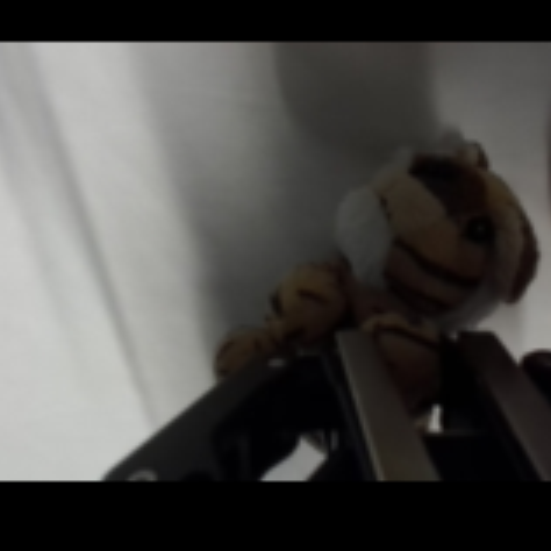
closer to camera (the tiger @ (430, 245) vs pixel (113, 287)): The tiger @ (430, 245)
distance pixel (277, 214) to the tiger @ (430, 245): 3 inches
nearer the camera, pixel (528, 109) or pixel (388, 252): Pixel (388, 252)
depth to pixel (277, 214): 7 inches
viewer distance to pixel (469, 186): 5 inches
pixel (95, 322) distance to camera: 8 inches
